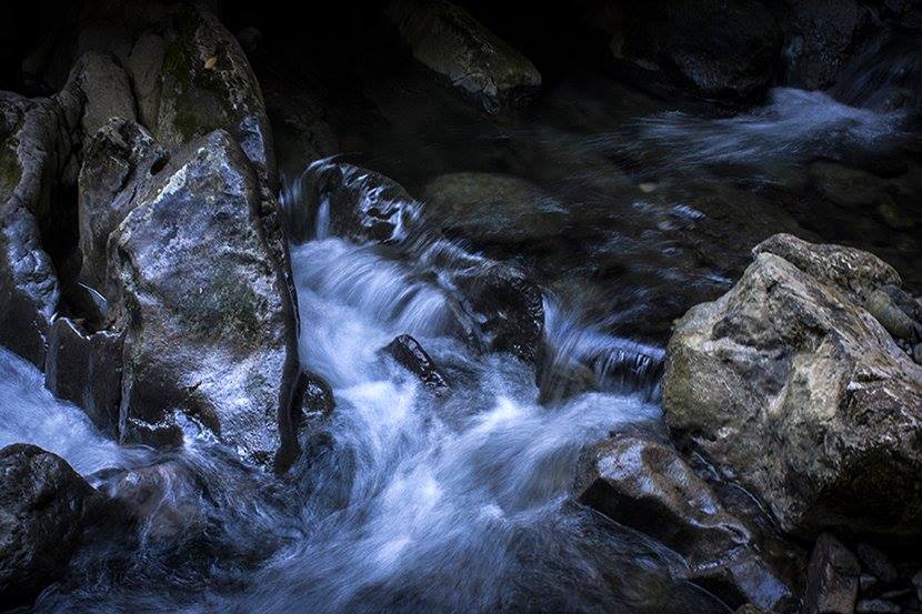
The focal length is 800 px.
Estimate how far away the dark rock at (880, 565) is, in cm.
404.3
